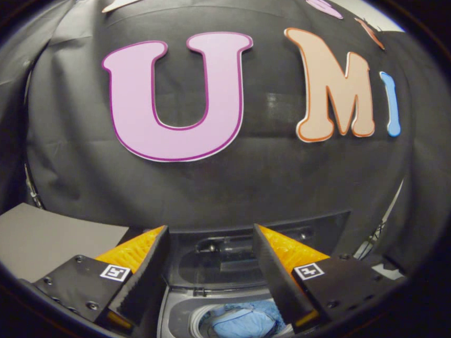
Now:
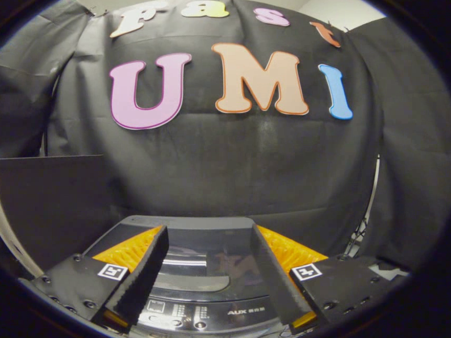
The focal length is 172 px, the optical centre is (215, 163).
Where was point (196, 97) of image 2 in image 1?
[262, 110]
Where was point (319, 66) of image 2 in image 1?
[380, 74]
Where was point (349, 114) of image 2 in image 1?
[398, 131]
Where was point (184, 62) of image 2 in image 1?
[241, 48]
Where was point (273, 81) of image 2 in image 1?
[352, 94]
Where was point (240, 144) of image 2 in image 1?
[311, 178]
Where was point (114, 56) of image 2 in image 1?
[110, 35]
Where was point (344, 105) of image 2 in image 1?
[396, 120]
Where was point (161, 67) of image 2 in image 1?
[198, 53]
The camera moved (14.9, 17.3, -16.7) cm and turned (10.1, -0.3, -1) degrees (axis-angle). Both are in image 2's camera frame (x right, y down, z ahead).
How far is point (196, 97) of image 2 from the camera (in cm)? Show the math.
Match in image 1: (262, 110)
Lens distortion: too large to triangulate
Depth by eye ≈ 47.8 cm
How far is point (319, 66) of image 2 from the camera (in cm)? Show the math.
Match in image 1: (380, 74)
Lens distortion: too large to triangulate
Depth by eye ≈ 49.8 cm
